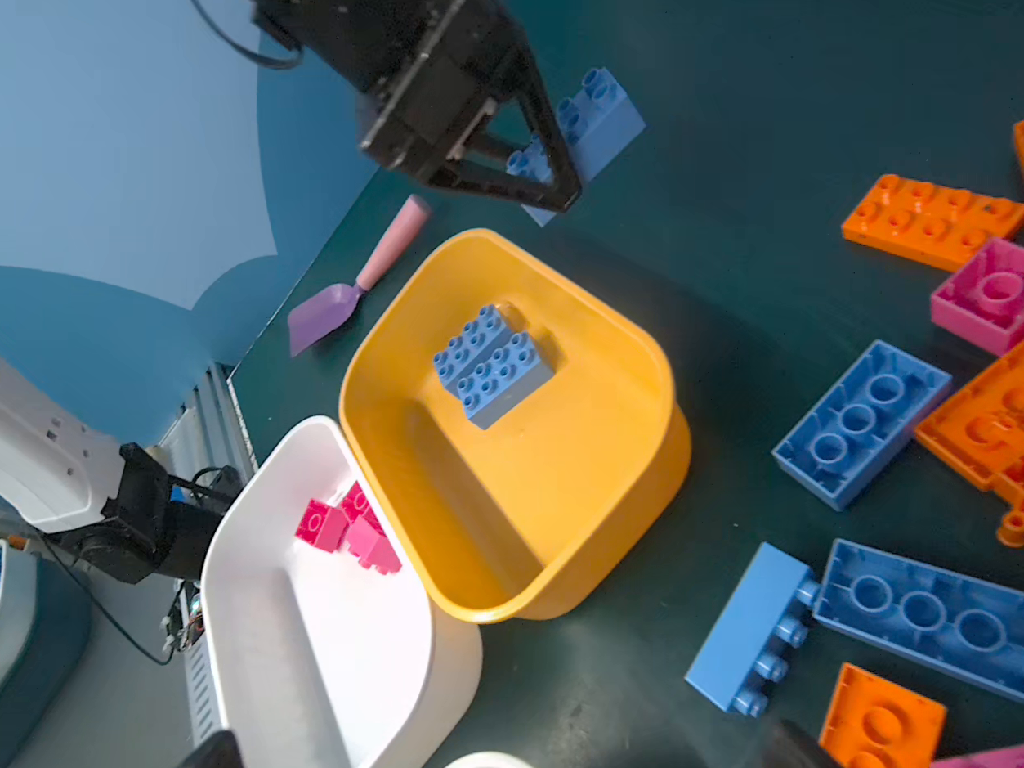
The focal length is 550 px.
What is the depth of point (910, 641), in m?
0.205
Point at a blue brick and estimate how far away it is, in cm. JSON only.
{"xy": [848, 437], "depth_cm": 23.8}
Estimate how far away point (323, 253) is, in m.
0.674
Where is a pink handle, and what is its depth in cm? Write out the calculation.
Location: (413, 217)
Edges: (362, 291), (422, 202)
Span in pixels = sqrt((422 - 362)^2 + (291 - 202)^2) = 107 px
Real span: about 10.2 cm
Distance from the camera = focal length * real span / span in pixels = 550 * 10.2 / 107 = 52.4 cm
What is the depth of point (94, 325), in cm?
66.6
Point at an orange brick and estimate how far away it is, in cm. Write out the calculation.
Location: (930, 223)
Edges: (925, 264), (942, 187)
Span in pixels = sqrt((942 - 925)^2 + (264 - 187)^2) = 79 px
Real span: about 3.8 cm
Distance from the camera = focal length * real span / span in pixels = 550 * 3.8 / 79 = 26.5 cm
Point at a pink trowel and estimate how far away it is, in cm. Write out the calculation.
Location: (325, 312)
Edges: (290, 343), (429, 209)
Span in pixels = sqrt((429 - 290)^2 + (343 - 209)^2) = 193 px
Real span: about 19.9 cm
Distance from the camera = focal length * real span / span in pixels = 550 * 19.9 / 193 = 56.7 cm
